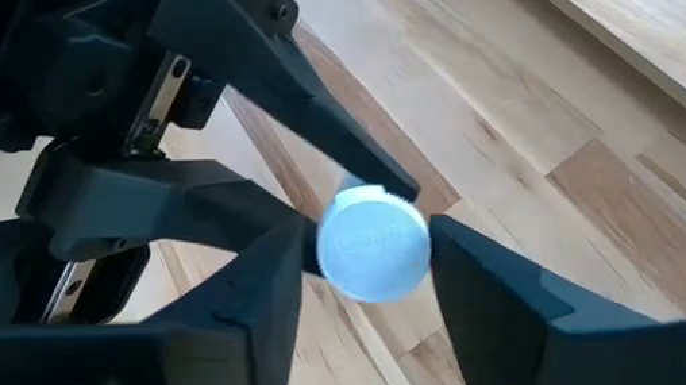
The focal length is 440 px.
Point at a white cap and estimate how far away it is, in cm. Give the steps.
Position in the image: (372, 231)
Opposite edges: (324, 213), (422, 278)
Span in the image = √((422 - 324)² + (278 - 213)²) = 118 px
Real span ≈ 2.8 cm
Distance from the camera = focal length × real span / span in the image = 440 × 2.8 / 118 = 10.4 cm
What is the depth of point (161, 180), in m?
0.120
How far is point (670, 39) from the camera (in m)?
0.218
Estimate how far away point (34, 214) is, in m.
0.120
